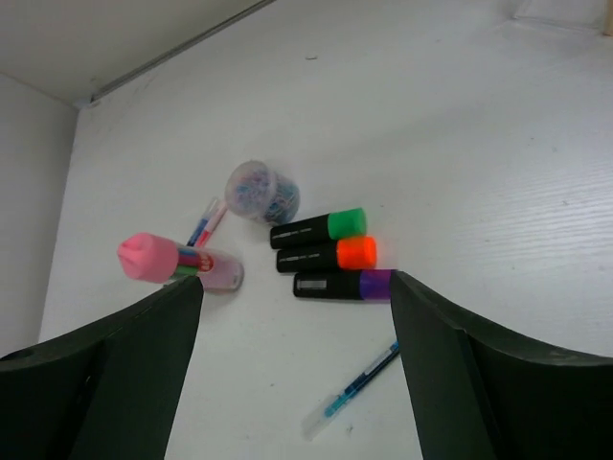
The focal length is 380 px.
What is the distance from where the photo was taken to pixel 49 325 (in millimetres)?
597

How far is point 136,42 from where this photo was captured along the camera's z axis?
60.2cm

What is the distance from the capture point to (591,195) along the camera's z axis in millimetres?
271

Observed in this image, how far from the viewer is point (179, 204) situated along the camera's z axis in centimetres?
50.2

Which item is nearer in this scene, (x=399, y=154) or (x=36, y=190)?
(x=399, y=154)

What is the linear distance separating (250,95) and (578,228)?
1.264ft

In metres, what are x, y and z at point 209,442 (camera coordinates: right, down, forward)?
(-0.102, 0.217, 0.388)

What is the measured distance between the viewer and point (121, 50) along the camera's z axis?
0.618 metres

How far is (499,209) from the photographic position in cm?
30.1

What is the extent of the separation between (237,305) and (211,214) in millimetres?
121

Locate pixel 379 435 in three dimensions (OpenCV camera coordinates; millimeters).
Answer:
(58, 165, 306)

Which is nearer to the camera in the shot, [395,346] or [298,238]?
[395,346]

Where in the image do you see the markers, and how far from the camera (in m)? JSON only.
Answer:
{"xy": [325, 255], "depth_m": 0.353}

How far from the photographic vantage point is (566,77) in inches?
11.76

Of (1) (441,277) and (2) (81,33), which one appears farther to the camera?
(2) (81,33)

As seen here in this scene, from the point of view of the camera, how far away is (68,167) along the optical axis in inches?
29.11

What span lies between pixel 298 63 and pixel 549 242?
0.336 meters

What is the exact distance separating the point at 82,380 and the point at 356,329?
285 millimetres
